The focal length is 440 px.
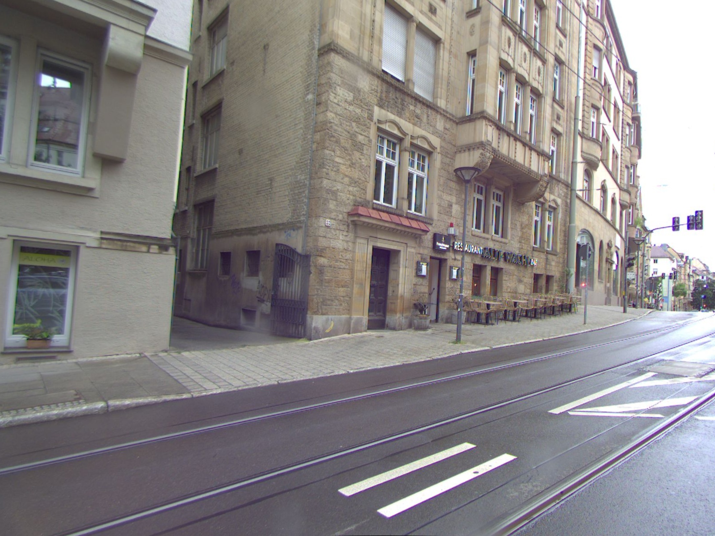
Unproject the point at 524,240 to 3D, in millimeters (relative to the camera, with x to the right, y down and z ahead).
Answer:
(7224, -1164, 18610)

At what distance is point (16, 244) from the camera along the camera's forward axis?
7719 mm

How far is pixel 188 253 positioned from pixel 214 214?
285cm

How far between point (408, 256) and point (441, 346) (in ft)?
13.0

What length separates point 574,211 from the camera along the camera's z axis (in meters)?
23.2

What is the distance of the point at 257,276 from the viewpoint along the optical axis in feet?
42.1

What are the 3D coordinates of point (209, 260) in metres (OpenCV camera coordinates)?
(-5.10, -0.24, 15.64)

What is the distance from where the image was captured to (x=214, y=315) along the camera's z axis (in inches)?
589

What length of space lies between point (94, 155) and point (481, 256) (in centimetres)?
1246

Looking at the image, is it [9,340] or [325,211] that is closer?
[9,340]

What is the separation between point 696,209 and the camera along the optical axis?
28.8 metres

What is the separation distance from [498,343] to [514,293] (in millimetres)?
6707

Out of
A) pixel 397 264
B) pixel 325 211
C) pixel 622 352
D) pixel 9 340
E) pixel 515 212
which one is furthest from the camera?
pixel 515 212

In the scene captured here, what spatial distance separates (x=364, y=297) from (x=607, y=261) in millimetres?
25432

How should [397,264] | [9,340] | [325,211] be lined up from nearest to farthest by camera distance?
[9,340]
[325,211]
[397,264]

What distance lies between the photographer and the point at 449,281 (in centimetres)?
1469

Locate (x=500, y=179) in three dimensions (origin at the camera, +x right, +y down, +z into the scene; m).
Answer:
(5.71, -3.41, 17.23)

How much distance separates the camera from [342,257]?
11383 millimetres

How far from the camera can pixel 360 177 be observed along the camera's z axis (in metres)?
11.8

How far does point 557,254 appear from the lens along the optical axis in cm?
2144

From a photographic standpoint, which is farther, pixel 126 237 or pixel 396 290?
pixel 396 290

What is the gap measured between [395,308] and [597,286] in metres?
20.6

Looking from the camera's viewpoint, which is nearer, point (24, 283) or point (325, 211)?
point (24, 283)
